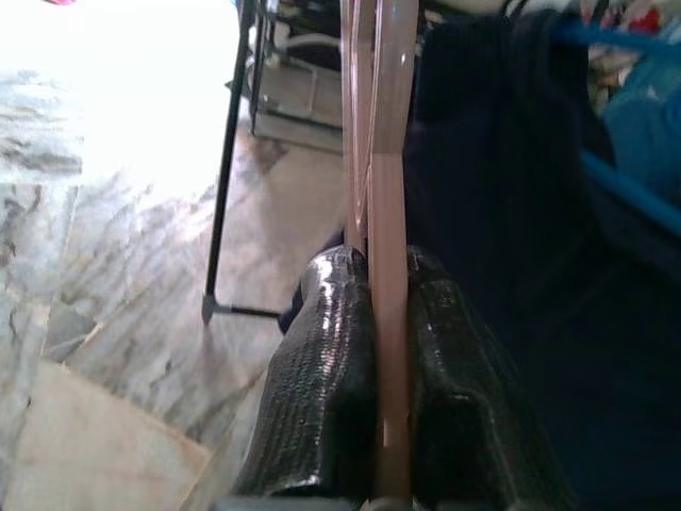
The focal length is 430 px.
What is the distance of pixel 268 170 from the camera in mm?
1169

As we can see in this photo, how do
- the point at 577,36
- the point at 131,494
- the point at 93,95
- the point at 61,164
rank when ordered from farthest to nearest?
1. the point at 93,95
2. the point at 61,164
3. the point at 131,494
4. the point at 577,36

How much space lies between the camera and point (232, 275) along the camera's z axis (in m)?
0.92

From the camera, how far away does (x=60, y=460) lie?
0.63 metres

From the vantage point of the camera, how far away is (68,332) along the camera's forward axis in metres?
0.75

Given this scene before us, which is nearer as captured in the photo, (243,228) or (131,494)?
(131,494)

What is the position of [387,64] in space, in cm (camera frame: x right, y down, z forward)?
(0.9, -3.3, 7.6)

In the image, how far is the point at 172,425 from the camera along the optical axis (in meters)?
0.70

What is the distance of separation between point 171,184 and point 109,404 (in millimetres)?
536

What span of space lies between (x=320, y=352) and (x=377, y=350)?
10mm

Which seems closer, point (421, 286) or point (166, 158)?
point (421, 286)

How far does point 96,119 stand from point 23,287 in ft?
1.76

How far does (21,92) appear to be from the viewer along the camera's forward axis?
112.4 cm

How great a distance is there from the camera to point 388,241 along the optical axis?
0.07 m

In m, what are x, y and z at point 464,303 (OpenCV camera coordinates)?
(0.020, 0.008, 0.068)

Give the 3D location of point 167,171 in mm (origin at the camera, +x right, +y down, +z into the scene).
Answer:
(-422, -199, 1067)

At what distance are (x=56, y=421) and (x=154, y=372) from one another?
0.15 metres

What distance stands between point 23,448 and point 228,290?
1.325 feet

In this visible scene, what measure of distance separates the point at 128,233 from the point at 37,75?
64.3cm

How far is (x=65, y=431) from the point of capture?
2.151ft

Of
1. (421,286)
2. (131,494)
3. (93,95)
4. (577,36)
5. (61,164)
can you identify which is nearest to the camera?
(421,286)

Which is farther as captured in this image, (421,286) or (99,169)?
(99,169)

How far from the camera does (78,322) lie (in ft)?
2.53
